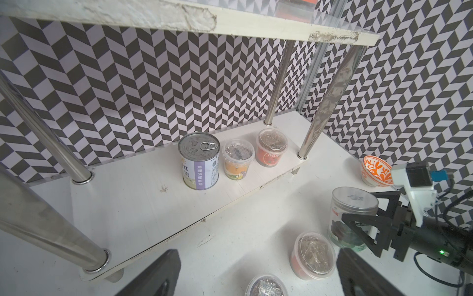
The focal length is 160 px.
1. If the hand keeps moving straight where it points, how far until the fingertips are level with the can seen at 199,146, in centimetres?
Approximately 22.1 centimetres.
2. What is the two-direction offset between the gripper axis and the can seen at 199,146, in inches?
You'd move 3.7 inches left and 1.3 inches down.
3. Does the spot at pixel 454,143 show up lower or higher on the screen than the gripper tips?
The spot at pixel 454,143 is higher in the camera image.
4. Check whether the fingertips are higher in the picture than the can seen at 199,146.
No.
